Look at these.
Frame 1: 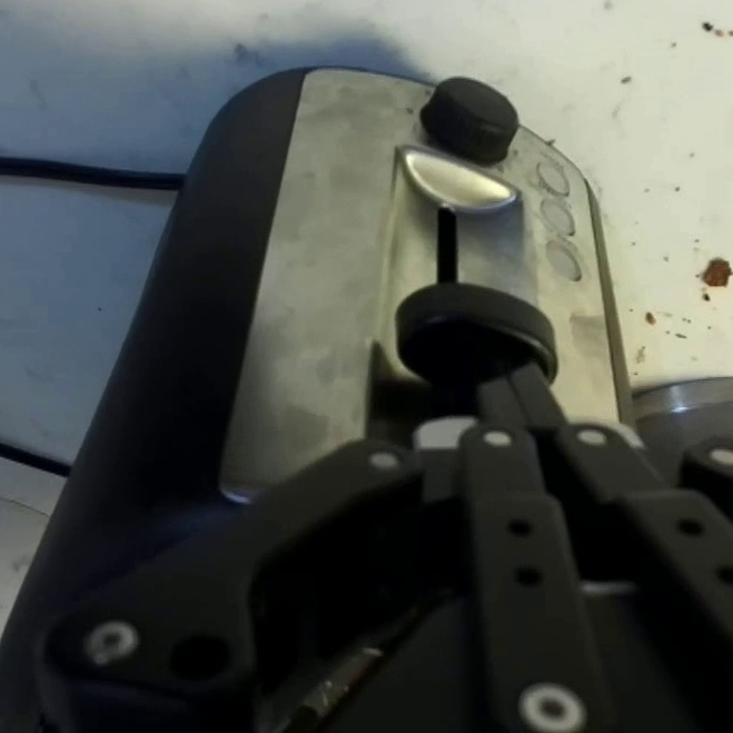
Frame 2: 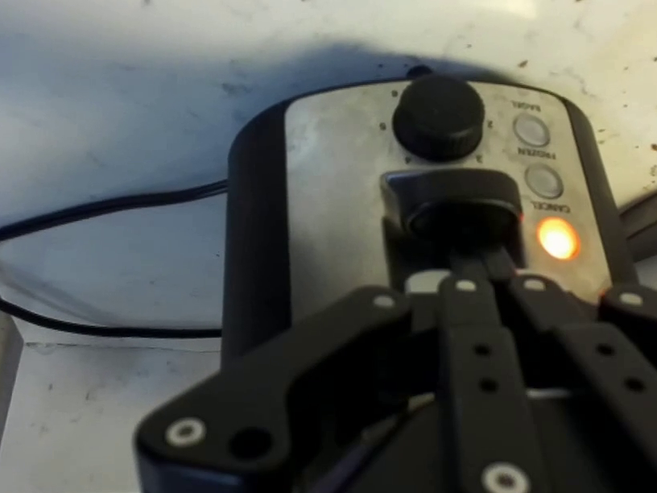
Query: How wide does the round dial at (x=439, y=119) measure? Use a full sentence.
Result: Side to side, the width of the round dial at (x=439, y=119) is about 2.8 cm.
